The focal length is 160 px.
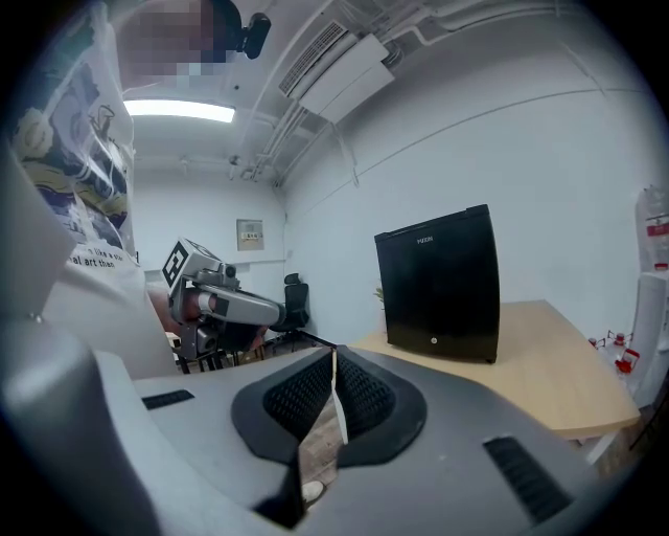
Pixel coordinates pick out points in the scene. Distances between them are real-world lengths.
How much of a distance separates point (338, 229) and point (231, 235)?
1773mm

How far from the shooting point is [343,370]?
3.78 inches

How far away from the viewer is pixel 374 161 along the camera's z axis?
1.45 meters

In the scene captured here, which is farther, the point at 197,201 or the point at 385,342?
the point at 197,201

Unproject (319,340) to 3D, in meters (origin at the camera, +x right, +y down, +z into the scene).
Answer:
(-0.271, 1.112, 2.396)

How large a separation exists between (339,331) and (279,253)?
1.72 meters

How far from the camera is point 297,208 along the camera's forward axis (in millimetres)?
2532

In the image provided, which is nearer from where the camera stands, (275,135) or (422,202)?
(422,202)

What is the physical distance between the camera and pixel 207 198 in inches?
80.31

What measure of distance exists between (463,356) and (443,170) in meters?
1.29

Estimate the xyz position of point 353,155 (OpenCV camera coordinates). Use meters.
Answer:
(0.206, -1.364, 1.629)

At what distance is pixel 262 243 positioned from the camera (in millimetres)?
2614

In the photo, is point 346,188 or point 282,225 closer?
point 346,188

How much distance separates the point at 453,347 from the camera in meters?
0.42

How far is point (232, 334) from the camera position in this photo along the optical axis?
0.560 feet

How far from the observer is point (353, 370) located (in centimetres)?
8.8

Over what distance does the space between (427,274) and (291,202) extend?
2.75 m

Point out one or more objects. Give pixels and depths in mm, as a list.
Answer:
- fridge (440, 282): 452 mm
